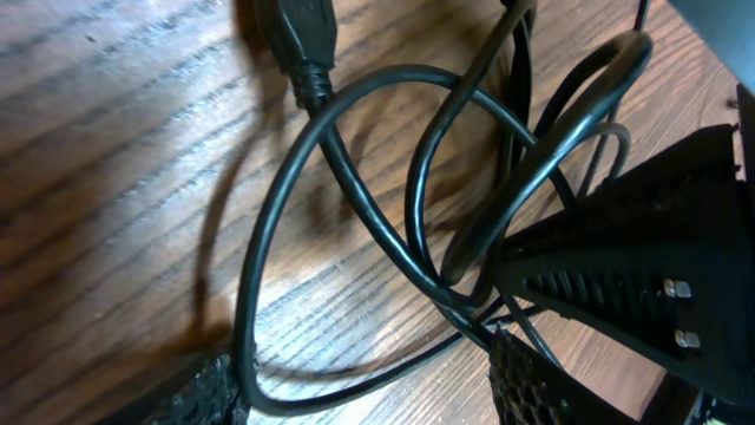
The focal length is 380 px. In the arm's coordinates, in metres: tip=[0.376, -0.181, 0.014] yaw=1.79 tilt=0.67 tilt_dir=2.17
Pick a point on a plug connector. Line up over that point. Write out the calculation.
Plug connector: at (300, 34)
Where the gripper would land: (325, 310)
Error right in the picture: about -0.011 m
Error up in the picture: about 0.073 m
Picture right, in the arm's axes = (cos(yaw), sin(yaw)) = (cos(1.79), sin(1.79)) = (-0.217, 0.976)
Picture up, in the arm's axes = (-sin(yaw), cos(yaw)) = (-0.976, -0.217)
Move = error right * picture right + error up * picture up = -0.011 * (-0.217, 0.976) + 0.073 * (-0.976, -0.217) = (-0.069, -0.027) m
Goal = tip + move = (0.376, -0.181) + (-0.069, -0.027) = (0.307, -0.208) m
Length of the move = sqrt((-0.069)^2 + (-0.027)^2) = 0.074 m
Lined up to begin with (within 0.02 m)? 0.074 >= 0.02, so no
